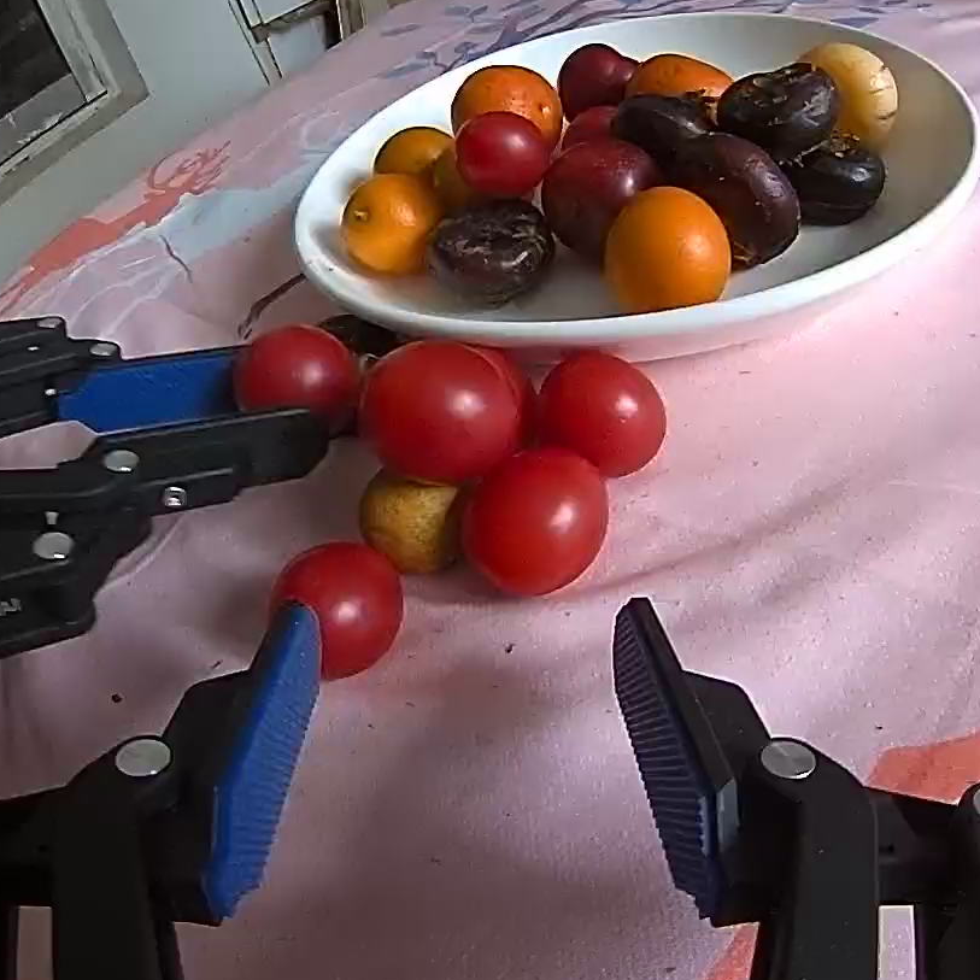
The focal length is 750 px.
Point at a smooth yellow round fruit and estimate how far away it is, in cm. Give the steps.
Location: (406, 520)
Opposite edges: (359, 513), (457, 536)
Span in the image = √((457 - 359)² + (536 - 513)²) = 101 px
Real span ≈ 2.2 cm
Depth = focal length · real span / span in the image = 750 · 2.2 / 101 = 16.3 cm
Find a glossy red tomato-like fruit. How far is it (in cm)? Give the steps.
Location: (353, 590)
Opposite edges: (304, 552), (383, 654)
Span in the image = √((383 - 304)² + (654 - 552)²) = 129 px
Real span ≈ 2.7 cm
Depth = focal length · real span / span in the image = 750 · 2.7 / 129 = 15.7 cm
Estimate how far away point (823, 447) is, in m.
0.165
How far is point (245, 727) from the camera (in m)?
0.085
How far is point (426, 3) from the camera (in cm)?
68.1
